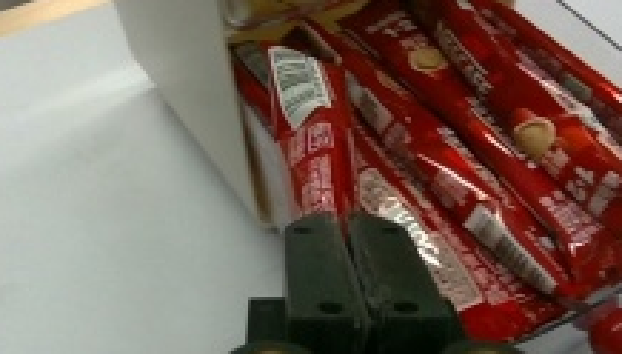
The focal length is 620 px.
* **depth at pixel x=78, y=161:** 31.8 cm
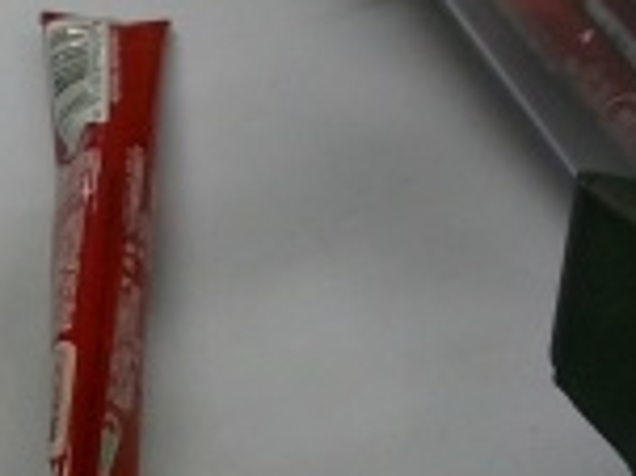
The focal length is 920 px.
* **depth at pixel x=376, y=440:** 14.0 cm
